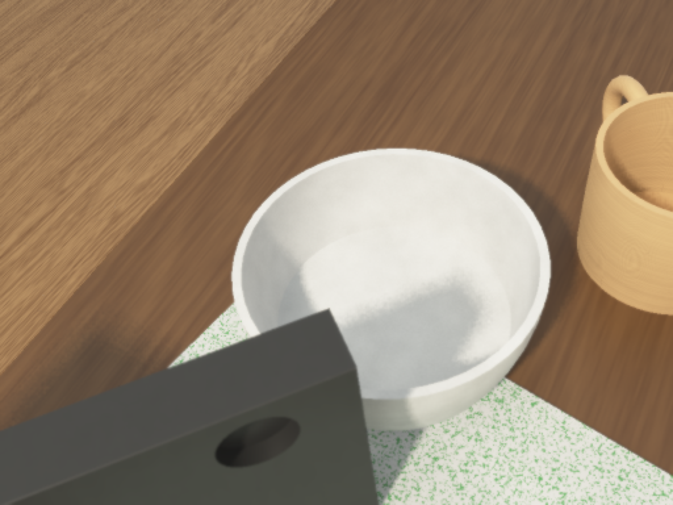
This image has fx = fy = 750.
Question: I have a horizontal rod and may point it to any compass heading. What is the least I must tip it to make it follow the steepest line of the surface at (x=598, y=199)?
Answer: 90°

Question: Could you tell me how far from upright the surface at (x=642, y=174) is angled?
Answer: 2°

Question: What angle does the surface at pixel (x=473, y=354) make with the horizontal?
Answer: 0°

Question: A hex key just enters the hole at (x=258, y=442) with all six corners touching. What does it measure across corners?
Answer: 0.03 m

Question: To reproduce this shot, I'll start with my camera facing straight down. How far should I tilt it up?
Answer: 40°

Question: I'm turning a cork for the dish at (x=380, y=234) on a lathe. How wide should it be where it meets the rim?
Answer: 0.14 m

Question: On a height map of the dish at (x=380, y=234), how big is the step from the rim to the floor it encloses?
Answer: 0.05 m

